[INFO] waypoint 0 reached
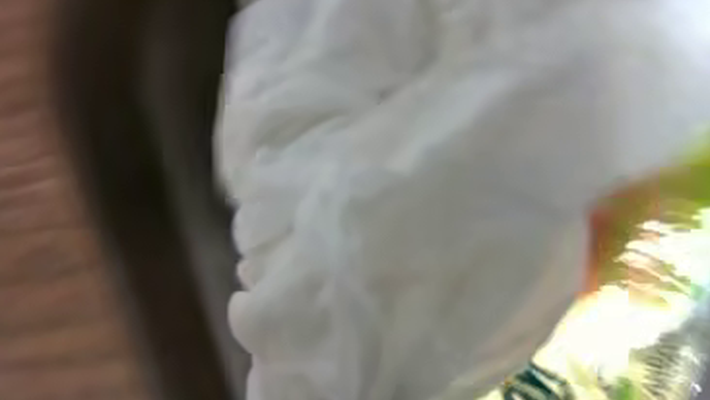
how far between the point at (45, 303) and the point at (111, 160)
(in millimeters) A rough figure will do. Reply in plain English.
I get 40 mm.
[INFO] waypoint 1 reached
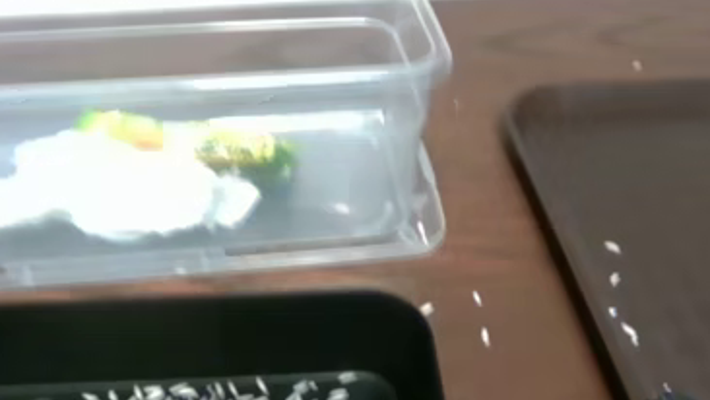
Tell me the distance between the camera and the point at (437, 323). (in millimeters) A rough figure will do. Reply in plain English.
About 280 mm from the camera.
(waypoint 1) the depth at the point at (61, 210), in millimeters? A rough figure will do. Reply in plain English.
Its depth is about 288 mm.
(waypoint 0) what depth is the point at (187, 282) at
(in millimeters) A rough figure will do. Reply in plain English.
That's 146 mm.
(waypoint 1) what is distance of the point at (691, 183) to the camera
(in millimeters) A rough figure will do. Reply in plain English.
I'd say 353 mm.
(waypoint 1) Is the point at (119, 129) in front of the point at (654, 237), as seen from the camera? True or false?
true
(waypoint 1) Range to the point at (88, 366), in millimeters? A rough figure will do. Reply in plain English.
Close to 248 mm.
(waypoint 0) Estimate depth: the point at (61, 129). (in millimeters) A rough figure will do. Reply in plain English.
Its depth is about 145 mm.
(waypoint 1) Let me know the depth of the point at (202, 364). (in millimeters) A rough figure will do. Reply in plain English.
The camera is 250 mm from the point at (202, 364).
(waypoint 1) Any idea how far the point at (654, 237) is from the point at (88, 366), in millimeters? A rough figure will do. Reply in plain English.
My estimate is 272 mm.
